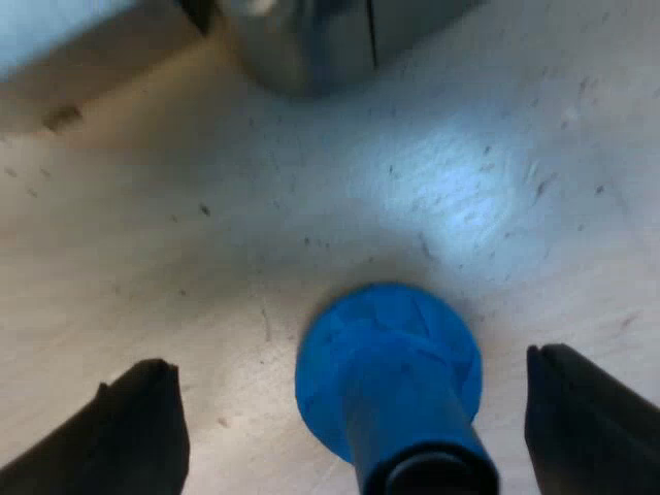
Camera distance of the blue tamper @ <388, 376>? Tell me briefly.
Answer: About 134 millimetres.
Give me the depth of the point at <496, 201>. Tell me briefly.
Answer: 169 millimetres or so.
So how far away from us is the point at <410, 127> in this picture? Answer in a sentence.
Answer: I'd say 163 millimetres.
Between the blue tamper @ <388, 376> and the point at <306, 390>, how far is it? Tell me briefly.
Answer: Looks like 31 millimetres.
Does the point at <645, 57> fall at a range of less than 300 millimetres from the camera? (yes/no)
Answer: Yes
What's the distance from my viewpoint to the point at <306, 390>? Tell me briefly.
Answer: Looks like 158 millimetres.
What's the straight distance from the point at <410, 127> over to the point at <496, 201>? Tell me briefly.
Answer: Looks like 31 millimetres.
